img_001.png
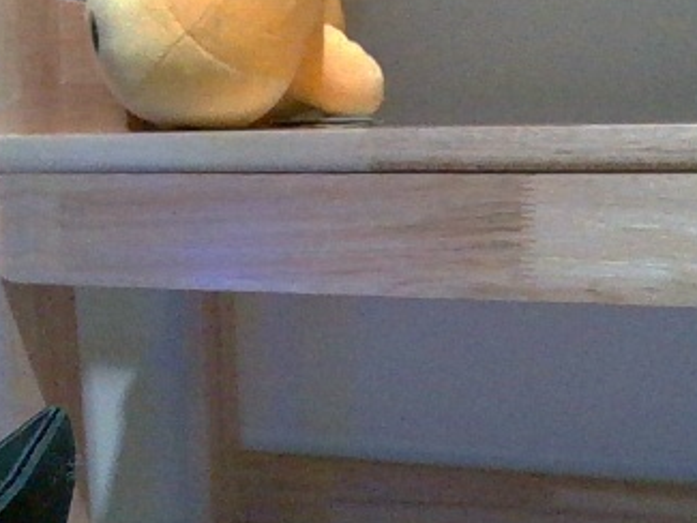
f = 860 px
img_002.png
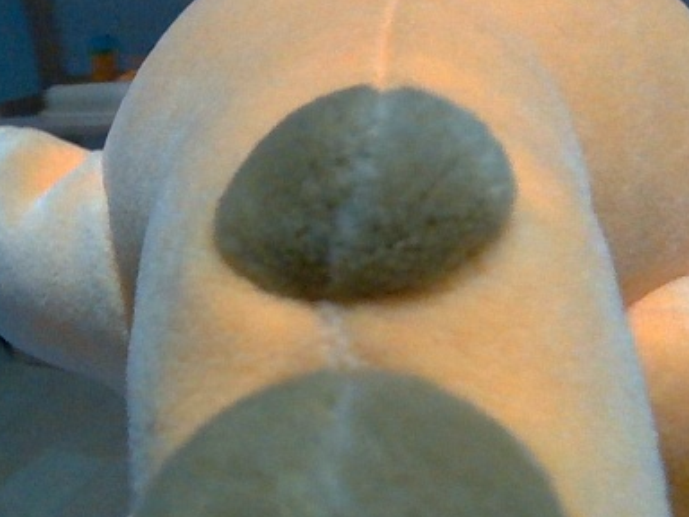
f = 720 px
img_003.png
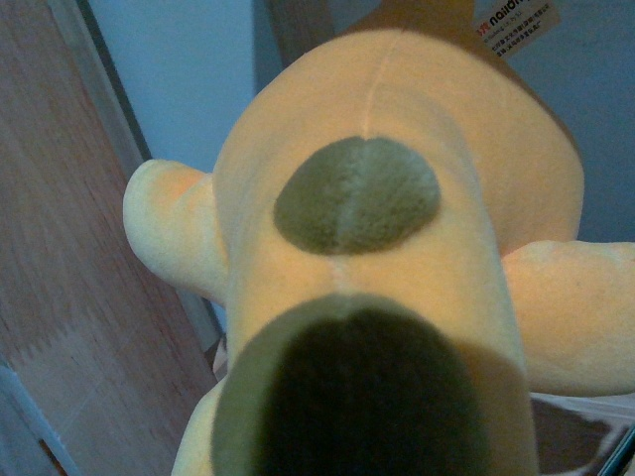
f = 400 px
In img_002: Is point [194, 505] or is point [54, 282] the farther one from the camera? point [54, 282]
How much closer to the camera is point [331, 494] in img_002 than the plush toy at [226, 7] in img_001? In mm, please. 243 millimetres
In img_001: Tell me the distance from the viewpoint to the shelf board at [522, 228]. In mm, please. about 277 millimetres
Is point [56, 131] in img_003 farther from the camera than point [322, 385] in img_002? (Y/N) Y
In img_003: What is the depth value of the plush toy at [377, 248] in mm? about 61 millimetres
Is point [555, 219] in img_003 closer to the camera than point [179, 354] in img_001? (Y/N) Y
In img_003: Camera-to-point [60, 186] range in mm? about 143 millimetres
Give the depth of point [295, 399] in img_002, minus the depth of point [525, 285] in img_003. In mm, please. -20 millimetres
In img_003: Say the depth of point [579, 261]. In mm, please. about 90 millimetres
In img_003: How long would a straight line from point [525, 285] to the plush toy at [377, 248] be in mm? about 49 millimetres
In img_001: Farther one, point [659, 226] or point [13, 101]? point [13, 101]
